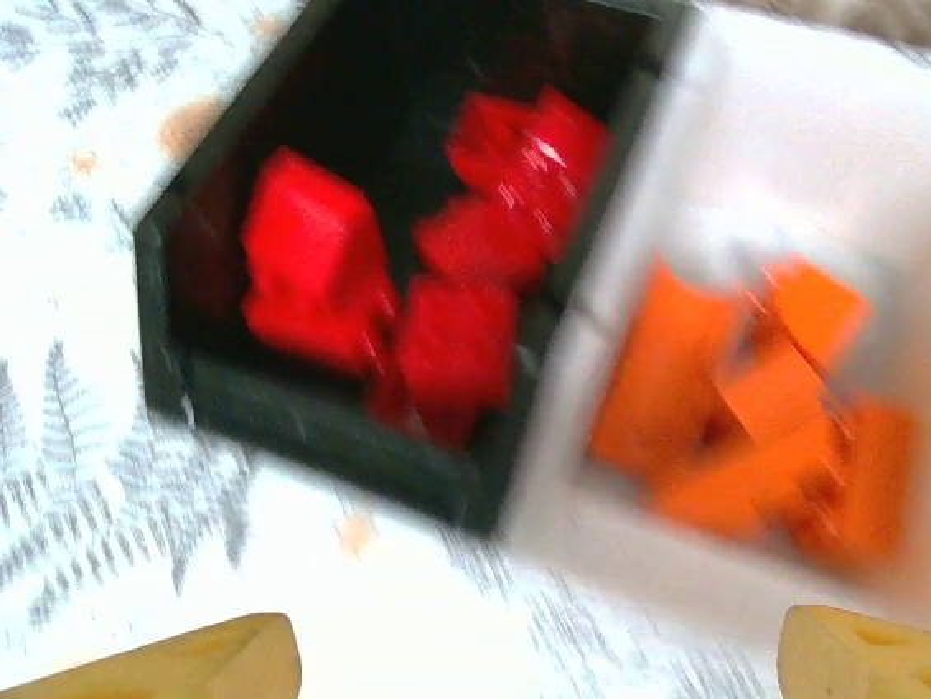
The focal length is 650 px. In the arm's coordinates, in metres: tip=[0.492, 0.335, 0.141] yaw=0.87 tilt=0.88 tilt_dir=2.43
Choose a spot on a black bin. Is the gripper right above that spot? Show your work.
Black bin: at (330, 432)
Where the gripper would land: (535, 671)
Gap right in the picture ≈ -0.057 m
Gap up in the picture ≈ 0.062 m
Picture right, in the arm's axes = (cos(yaw), sin(yaw)) = (cos(0.87), sin(0.87)) = (0.645, 0.764)
Picture up, in the arm's axes = (-sin(yaw), cos(yaw)) = (-0.764, 0.645)
Move = gap right · picture right + gap up · picture up = -0.057 · (0.645, 0.764) + 0.062 · (-0.764, 0.645) = (-0.084, -0.004) m
Target = tip + move = (0.492, 0.335) + (-0.084, -0.004) = (0.408, 0.331) m
Length of the move = √((-0.084)² + (-0.004)²) = 0.084 m
Lined up (within 0.02 m)? 0.084 ≥ 0.02, so no
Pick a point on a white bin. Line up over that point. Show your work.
White bin: at (857, 149)
Where the gripper would land: (535, 671)
Gap right in the picture ≈ 0.113 m
Gap up in the picture ≈ 0.158 m
Picture right, in the arm's axes = (cos(yaw), sin(yaw)) = (cos(0.87), sin(0.87)) = (0.645, 0.764)
Picture up, in the arm's axes = (-sin(yaw), cos(yaw)) = (-0.764, 0.645)
Move = gap right · picture right + gap up · picture up = 0.113 · (0.645, 0.764) + 0.158 · (-0.764, 0.645) = (-0.048, 0.188) m
Target = tip + move = (0.492, 0.335) + (-0.048, 0.188) = (0.444, 0.523) m
Length of the move = √((-0.048)² + 0.188²) = 0.194 m
Lined up before the move (within 0.02 m)? 0.194 ≥ 0.02, so no
